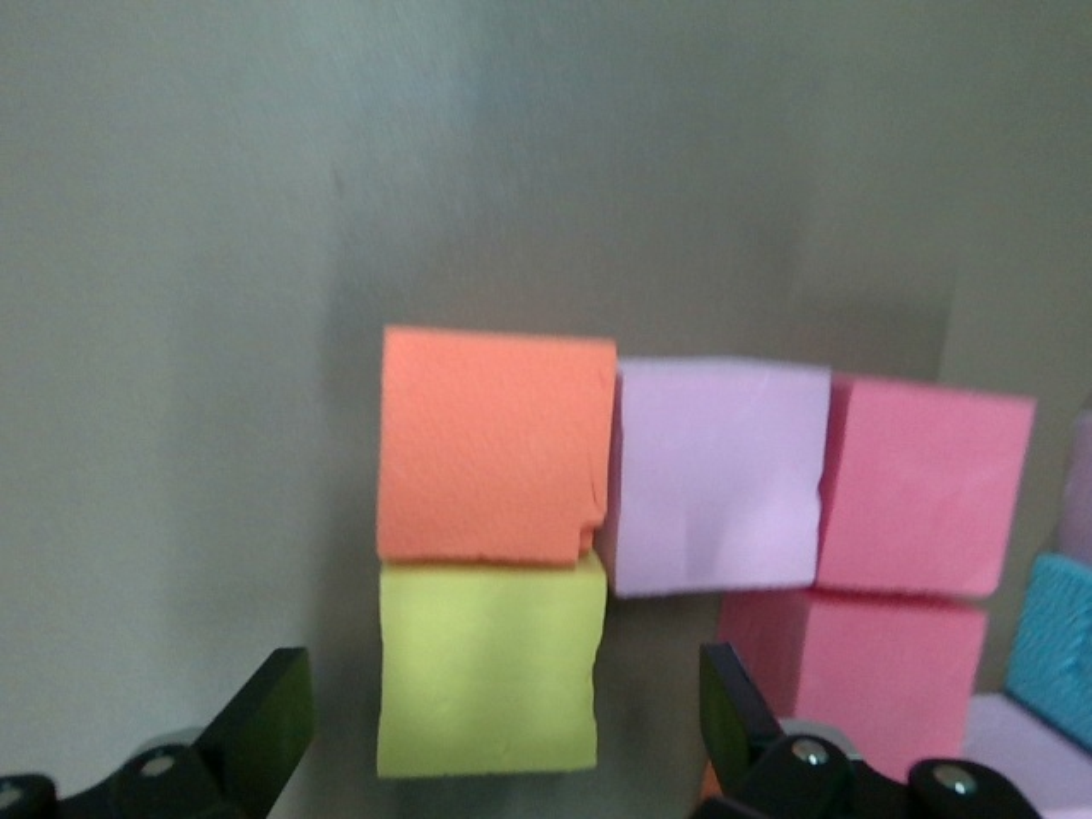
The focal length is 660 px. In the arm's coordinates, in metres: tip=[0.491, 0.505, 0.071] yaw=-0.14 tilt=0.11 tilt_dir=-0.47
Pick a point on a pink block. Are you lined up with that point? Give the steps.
Pink block: at (923, 456)
Where the gripper would land: (505, 636)
Gap right in the picture ~ 0.115 m
Gap up in the picture ~ 0.043 m
Picture right, in the arm's axes = (cos(yaw), sin(yaw)) = (cos(-0.14), sin(-0.14)) = (0.990, -0.140)
Picture up, in the arm's axes = (-sin(yaw), cos(yaw)) = (0.140, 0.990)
Move = gap right * picture right + gap up * picture up = 0.115 * (0.990, -0.140) + 0.043 * (0.140, 0.990) = (0.120, 0.026) m
Goal = tip + move = (0.491, 0.505) + (0.120, 0.026) = (0.611, 0.531) m
Length of the move = sqrt(0.120**2 + 0.026**2) = 0.123 m
Lined up (within 0.02 m)? 0.123 >= 0.02, so no
